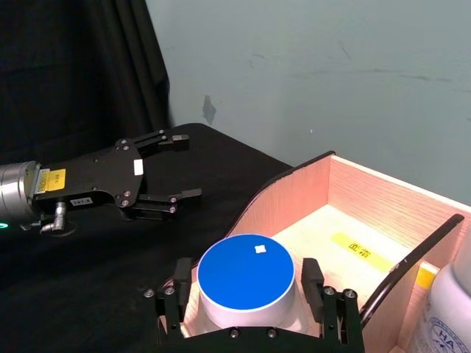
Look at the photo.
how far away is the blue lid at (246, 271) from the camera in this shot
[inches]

5.4 in

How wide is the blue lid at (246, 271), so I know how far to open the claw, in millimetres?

45 mm

